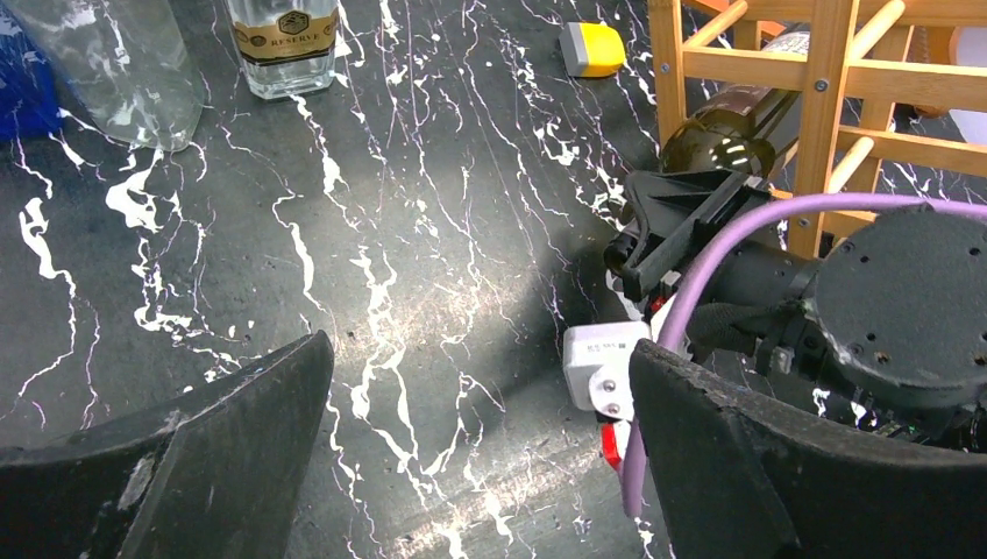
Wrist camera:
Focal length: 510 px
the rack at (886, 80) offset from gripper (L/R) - Right 0.223m
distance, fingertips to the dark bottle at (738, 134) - 0.283m
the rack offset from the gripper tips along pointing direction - 0.178m
